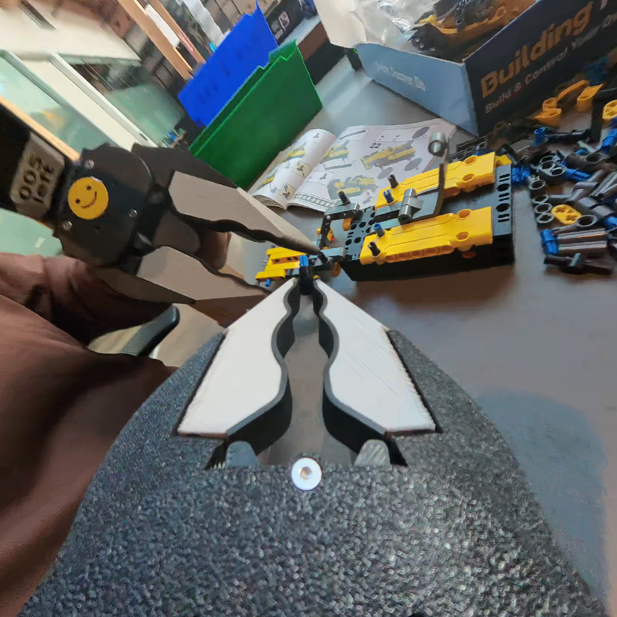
When you look at this photo, can you tell me which of the two, the spot at column 65, row 449 or the spot at column 444, row 375, is positioned farther away from the camera that took it? Answer in a sentence.
Answer: That's the spot at column 65, row 449.
Distance of the spot at column 407, row 360 from the lens? Tell me briefly.
Answer: 84 millimeters.
in the picture how much farther away the spot at column 84, row 404 is than the spot at column 147, row 224
Tell me briefly.
Answer: About 70 millimeters further away.
The spot at column 407, row 360 from the spot at column 444, row 375, distance? Tell me briefly.
Answer: About 11 millimeters apart.
Find the distance between the spot at column 89, row 39 and the camera. Answer in a sentence.
Answer: That's 4446 millimeters.
Depth of the spot at column 254, row 353 from the viewer? Answer in a sentence.
Answer: It's roughly 86 millimeters from the lens.
